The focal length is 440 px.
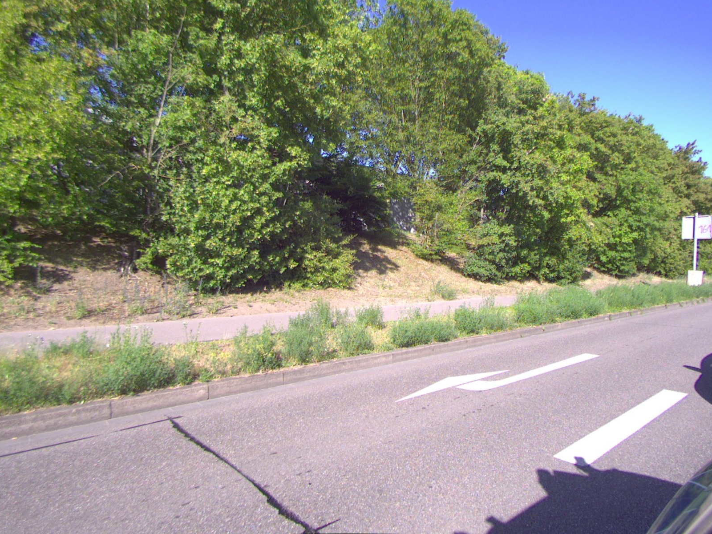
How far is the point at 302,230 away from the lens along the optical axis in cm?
1308

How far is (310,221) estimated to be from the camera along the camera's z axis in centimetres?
1311

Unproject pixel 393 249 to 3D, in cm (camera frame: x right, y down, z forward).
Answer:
(154, -68, 1818)

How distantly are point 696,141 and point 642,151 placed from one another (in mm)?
14921

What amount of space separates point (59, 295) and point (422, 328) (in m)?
6.95

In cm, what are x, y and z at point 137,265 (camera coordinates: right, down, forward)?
(-505, -4, 1011)

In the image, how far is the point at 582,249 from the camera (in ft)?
72.1

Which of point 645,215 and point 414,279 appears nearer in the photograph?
point 414,279

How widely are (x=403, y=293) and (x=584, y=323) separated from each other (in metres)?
5.09

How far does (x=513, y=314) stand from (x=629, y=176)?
2101 centimetres

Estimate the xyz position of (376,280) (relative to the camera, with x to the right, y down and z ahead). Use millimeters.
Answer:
(669, 434, 14619)

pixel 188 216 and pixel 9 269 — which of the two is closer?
pixel 9 269

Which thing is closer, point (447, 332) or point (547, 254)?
point (447, 332)

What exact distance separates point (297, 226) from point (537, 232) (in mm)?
11924

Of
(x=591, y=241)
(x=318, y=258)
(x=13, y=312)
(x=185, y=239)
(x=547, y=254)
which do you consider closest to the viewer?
(x=13, y=312)

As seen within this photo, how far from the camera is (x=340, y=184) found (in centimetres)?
1666

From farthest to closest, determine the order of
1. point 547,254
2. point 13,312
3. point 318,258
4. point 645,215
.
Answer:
point 645,215 > point 547,254 > point 318,258 > point 13,312

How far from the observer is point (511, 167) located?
58.4ft

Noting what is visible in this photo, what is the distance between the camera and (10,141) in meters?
8.11

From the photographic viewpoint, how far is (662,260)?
34.5 m

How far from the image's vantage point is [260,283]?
1193 centimetres

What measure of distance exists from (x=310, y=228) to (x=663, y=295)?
43.6ft

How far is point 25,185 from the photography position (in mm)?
7893
